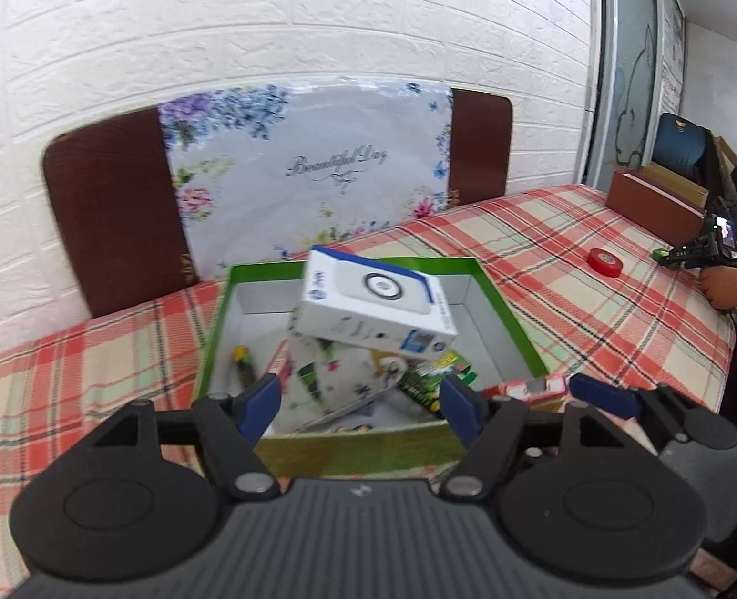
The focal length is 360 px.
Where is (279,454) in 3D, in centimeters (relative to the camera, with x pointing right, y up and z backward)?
(-6.0, -10.4, -21.9)

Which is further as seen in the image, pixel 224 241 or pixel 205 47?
pixel 224 241

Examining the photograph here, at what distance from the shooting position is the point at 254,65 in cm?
37.7

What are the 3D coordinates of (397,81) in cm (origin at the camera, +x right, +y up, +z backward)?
(4.9, 35.0, -49.6)

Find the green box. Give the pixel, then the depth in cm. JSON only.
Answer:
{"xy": [509, 319], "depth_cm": 32.8}

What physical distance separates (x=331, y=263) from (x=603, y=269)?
1.633 ft

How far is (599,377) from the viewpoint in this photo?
13.18 inches

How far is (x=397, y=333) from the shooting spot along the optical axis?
10.07 inches

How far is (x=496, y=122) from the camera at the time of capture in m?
0.656

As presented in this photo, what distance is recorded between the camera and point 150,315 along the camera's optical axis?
1.297 feet

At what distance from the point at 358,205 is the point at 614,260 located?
1.548 feet

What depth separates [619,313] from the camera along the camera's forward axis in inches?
16.96

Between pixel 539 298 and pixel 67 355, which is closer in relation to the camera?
pixel 67 355

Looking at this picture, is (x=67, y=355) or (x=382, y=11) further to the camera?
(x=382, y=11)

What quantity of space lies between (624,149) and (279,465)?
5.698ft

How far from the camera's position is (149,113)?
32.0cm

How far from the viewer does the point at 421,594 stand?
36mm

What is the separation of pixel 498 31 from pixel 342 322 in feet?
2.359

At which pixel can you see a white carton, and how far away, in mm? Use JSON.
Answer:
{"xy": [375, 310], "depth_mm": 250}
